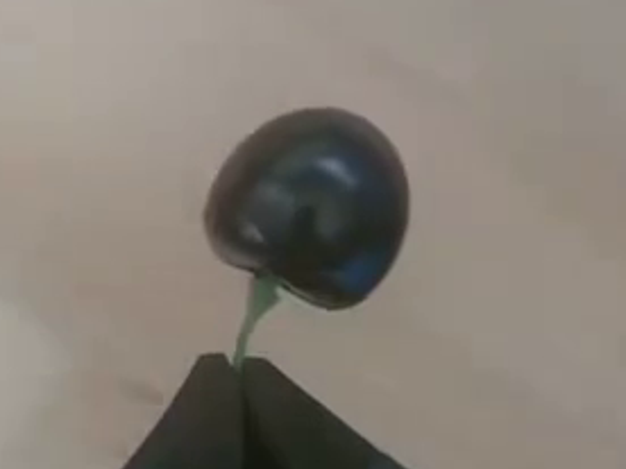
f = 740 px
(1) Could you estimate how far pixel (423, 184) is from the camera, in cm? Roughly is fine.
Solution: 17 centimetres, roughly.
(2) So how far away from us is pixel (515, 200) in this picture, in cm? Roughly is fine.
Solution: Around 18 centimetres.
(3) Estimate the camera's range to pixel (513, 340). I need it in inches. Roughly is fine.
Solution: Approximately 7 inches.
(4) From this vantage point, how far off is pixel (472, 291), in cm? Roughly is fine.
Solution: Approximately 18 centimetres.
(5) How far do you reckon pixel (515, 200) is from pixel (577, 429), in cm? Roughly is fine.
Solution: Approximately 6 centimetres.
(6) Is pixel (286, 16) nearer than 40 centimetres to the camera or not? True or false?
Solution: True.
